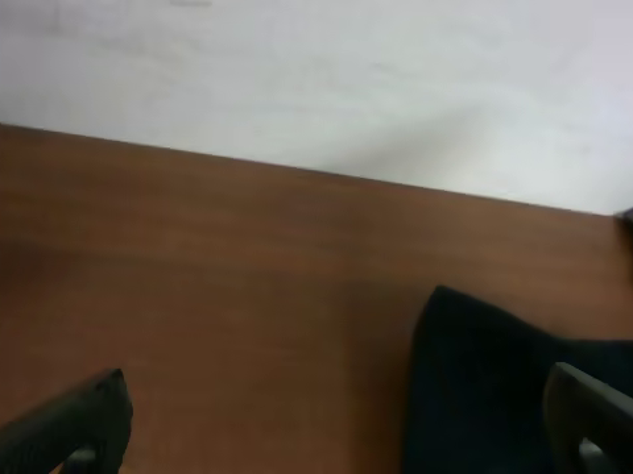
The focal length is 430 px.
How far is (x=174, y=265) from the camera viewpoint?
414 mm

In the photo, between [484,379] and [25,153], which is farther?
[25,153]

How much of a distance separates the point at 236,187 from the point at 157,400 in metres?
0.24

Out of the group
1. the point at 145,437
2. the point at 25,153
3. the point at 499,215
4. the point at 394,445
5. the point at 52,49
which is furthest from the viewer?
the point at 499,215

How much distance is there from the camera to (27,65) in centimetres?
42.8

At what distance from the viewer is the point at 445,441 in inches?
13.40

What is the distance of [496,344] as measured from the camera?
1.294ft

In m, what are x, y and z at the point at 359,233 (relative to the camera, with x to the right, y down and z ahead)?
(0.049, -0.004, 0.479)

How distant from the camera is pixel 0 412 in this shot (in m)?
0.32

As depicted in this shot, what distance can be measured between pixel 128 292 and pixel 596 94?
1.646ft

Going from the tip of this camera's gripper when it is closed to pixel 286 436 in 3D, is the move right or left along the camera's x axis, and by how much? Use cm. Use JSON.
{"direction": "left", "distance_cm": 2.7}

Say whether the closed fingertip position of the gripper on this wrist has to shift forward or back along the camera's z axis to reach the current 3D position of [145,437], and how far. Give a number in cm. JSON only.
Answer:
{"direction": "forward", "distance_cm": 22.5}

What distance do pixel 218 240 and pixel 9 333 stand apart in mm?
185

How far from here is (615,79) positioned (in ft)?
1.36

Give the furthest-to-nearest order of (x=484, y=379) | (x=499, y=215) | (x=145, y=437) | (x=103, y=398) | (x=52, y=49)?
(x=499, y=215)
(x=52, y=49)
(x=484, y=379)
(x=145, y=437)
(x=103, y=398)

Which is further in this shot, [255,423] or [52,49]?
[52,49]

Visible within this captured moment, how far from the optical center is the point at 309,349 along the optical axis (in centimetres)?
38.4

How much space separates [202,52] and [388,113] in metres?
0.20

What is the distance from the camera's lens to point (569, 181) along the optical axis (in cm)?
52.8

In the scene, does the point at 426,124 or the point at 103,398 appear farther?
the point at 426,124

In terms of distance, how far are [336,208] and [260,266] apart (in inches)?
4.76

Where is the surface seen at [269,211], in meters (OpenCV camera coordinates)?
(-0.051, -0.028, 0.476)

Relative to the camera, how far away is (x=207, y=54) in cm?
41.3

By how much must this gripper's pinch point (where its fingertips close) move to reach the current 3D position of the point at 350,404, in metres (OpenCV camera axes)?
(0.024, 0.108, 0.265)

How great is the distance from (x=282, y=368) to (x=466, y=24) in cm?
34.7

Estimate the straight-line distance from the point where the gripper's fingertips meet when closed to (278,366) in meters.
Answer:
0.29

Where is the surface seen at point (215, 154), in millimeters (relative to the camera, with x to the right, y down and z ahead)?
(-118, -98, 514)
